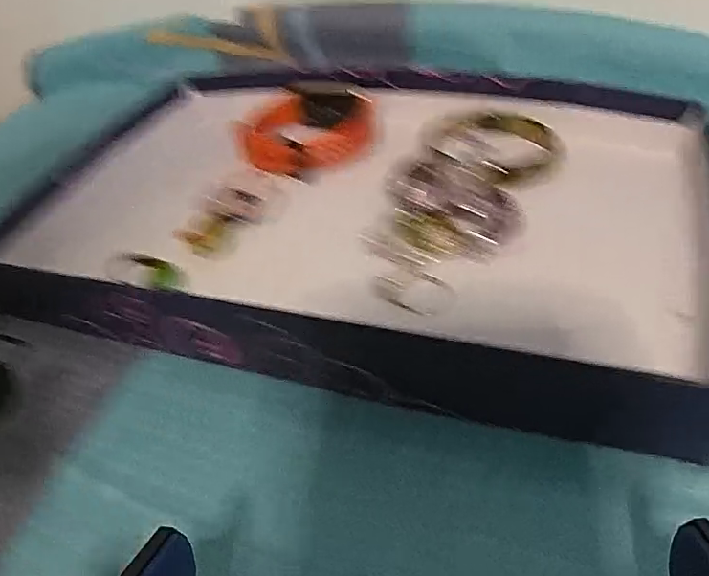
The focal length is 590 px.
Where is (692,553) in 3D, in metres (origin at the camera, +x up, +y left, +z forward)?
(-0.048, -0.062, 0.087)

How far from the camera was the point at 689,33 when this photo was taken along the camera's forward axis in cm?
29.4

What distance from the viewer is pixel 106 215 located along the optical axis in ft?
0.913

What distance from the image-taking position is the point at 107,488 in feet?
0.530

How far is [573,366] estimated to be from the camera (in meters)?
0.130

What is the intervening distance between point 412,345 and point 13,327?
7.43 inches

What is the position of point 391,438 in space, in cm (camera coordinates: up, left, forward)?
(-4.2, -1.0, 16.0)

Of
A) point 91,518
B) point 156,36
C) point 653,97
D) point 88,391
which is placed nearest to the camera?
point 91,518

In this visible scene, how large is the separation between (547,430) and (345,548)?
0.205 ft

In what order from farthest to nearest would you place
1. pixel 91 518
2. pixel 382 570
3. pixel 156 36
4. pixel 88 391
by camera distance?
pixel 156 36
pixel 88 391
pixel 91 518
pixel 382 570

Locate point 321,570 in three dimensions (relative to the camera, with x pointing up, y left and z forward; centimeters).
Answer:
(-6.9, 0.9, 13.3)

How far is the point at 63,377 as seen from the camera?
0.664ft

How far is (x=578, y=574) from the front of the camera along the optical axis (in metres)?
0.119

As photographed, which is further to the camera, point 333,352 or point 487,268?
point 487,268

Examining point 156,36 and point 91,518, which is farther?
point 156,36

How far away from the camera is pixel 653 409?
0.128m

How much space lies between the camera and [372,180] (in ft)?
0.873

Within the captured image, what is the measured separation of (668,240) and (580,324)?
0.066 metres

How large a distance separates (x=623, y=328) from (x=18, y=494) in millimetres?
209

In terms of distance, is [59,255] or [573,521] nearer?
[573,521]

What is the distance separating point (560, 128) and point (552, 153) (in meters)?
0.033

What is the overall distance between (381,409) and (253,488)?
1.73 inches

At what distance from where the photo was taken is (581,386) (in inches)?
5.24
